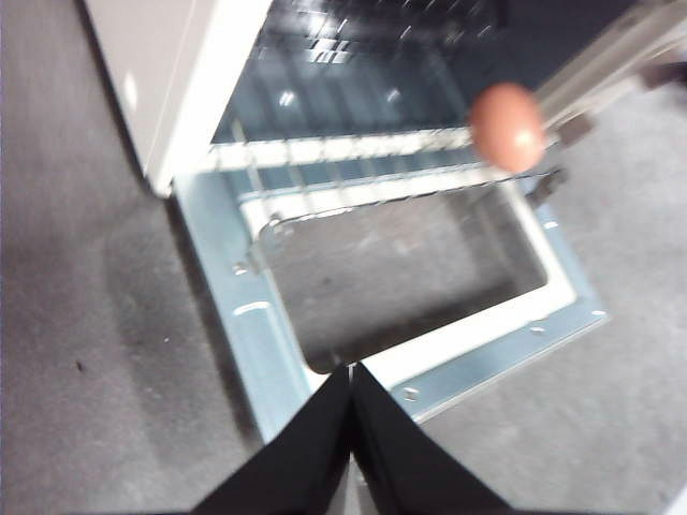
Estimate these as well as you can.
how far away is the open door near (471, 355) from the camera in this shot
Tell me briefly.
Answer:
Roughly 0.305 m.
how far away is the egg near (507, 128) from the camera in this shot
Tell me briefly.
Answer:
Roughly 0.328 m.
how far away is point (522, 424) from the camera in this shot
Tell me briefly.
Answer:
Roughly 0.358 m.
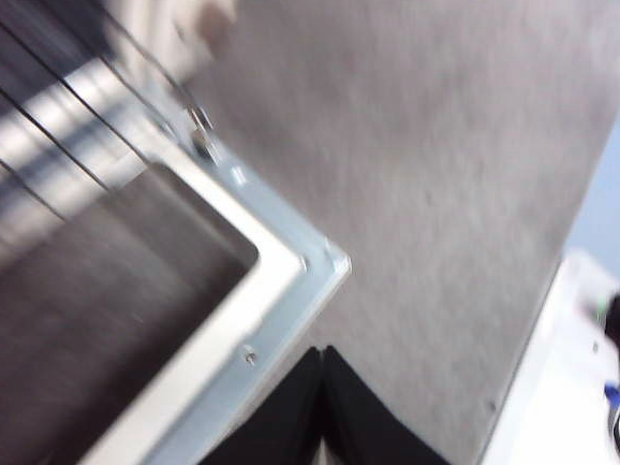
how far away is point (250, 408) from the camera in this shot
Tell me briefly.
Answer:
Roughly 0.289 m.
how far away is the door near (272, 295) from the camera in this shot
Tell me briefly.
Answer:
Roughly 0.277 m.
how far away is point (386, 324) from the camera in this shot
Tell me briefly.
Answer:
Roughly 0.346 m.
